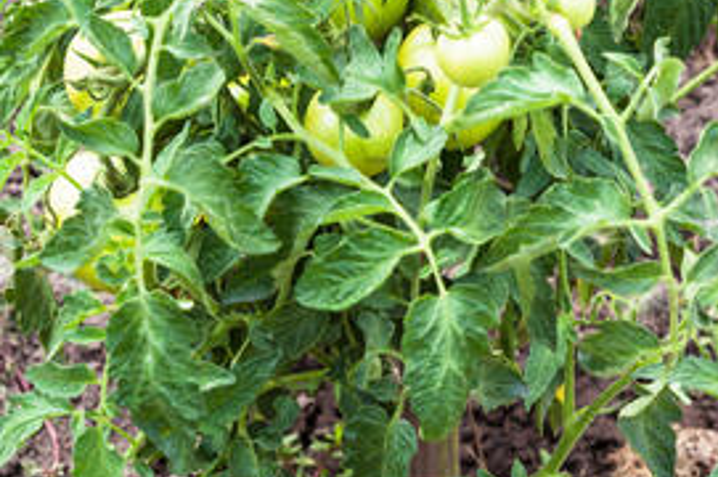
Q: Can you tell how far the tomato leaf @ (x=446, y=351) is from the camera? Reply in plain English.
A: The tomato leaf @ (x=446, y=351) appears at a camera distance of 108.2 cm.
